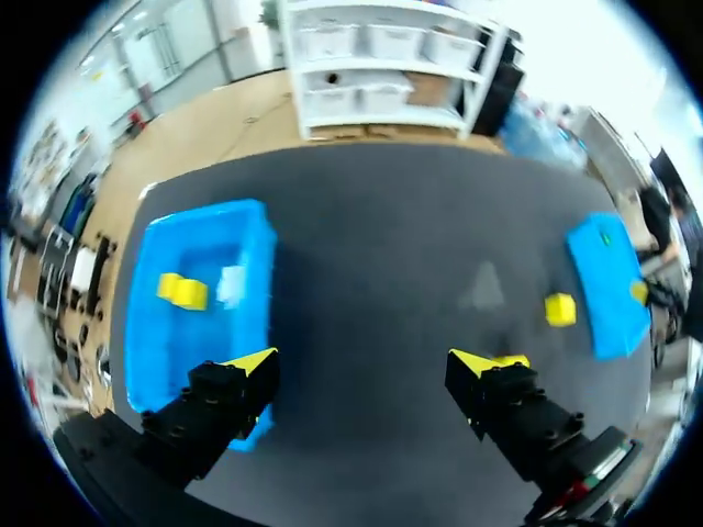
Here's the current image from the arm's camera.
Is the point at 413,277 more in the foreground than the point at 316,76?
Yes
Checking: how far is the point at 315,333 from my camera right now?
I'd say 226 mm.
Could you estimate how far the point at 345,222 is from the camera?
Its depth is about 272 mm.
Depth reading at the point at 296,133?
1392 mm from the camera.
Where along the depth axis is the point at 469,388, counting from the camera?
The point at 469,388 sits about 79 mm away.
